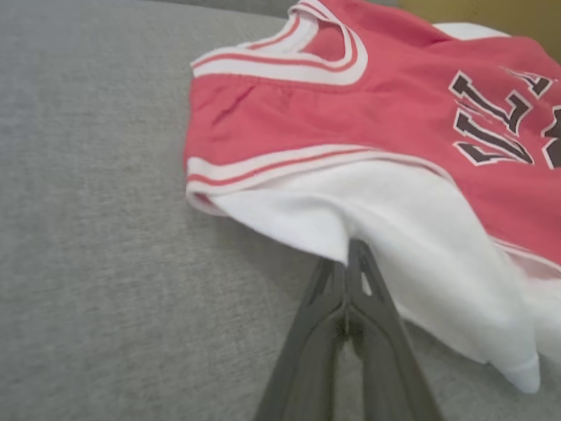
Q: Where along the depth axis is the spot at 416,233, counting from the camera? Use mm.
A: 102
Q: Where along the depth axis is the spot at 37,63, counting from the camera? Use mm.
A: 156
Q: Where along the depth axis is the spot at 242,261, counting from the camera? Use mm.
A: 119
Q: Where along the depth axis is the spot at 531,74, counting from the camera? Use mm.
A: 212
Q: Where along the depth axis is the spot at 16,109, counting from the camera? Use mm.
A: 139
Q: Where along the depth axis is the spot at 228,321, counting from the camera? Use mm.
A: 107
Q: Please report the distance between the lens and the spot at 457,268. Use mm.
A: 97
